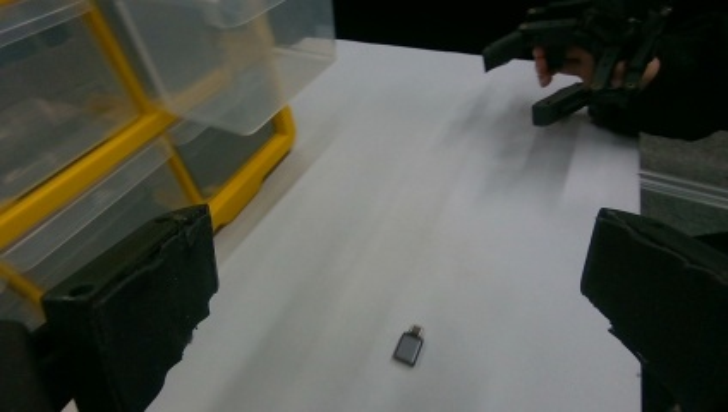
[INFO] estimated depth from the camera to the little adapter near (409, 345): 24.5 cm
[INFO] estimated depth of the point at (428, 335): 25.6 cm
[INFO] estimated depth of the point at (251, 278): 29.9 cm
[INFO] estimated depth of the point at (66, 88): 21.2 cm
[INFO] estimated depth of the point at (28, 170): 20.5 cm
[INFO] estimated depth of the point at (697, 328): 6.4 cm
